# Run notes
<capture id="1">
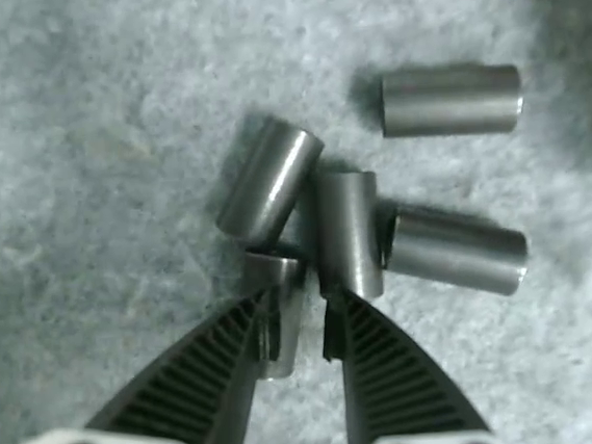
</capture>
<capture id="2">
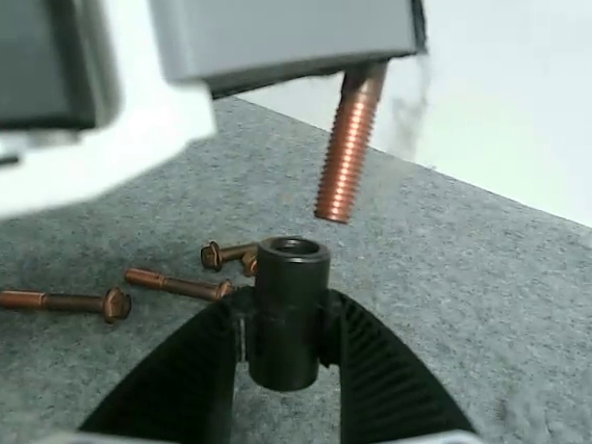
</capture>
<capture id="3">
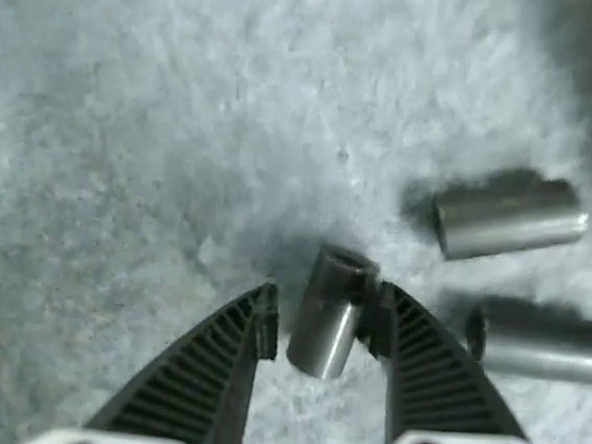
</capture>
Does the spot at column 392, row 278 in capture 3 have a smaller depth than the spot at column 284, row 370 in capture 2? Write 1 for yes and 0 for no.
0

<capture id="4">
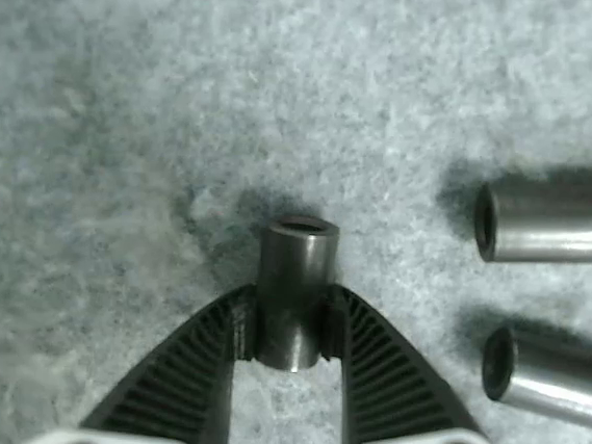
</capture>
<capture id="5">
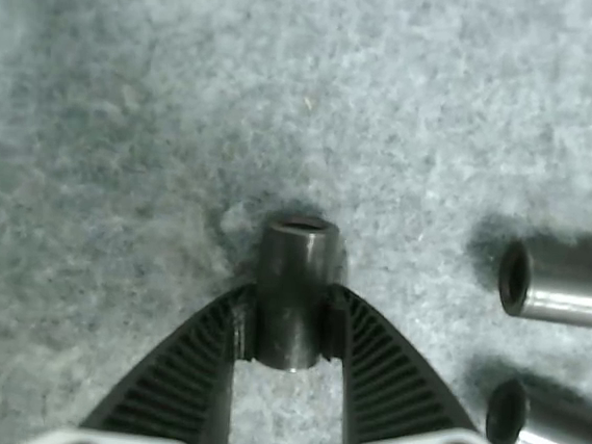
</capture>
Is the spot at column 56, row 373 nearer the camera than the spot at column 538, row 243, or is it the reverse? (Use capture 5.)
the spot at column 538, row 243

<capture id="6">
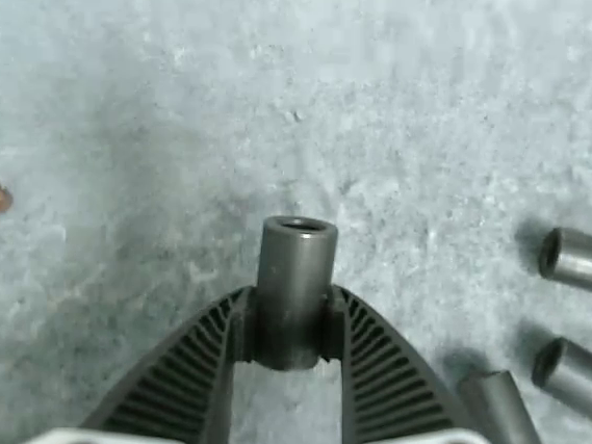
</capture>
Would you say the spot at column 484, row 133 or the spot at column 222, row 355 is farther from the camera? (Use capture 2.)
the spot at column 484, row 133

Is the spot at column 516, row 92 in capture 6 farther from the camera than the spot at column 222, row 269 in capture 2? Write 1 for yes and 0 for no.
0

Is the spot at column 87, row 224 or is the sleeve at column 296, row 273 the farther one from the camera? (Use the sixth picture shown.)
the spot at column 87, row 224

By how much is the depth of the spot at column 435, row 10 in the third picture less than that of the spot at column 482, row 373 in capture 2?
5.5 inches

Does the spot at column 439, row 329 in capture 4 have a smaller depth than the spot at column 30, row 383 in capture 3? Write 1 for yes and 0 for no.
1

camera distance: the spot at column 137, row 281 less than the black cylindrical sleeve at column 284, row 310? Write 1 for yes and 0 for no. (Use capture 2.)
0

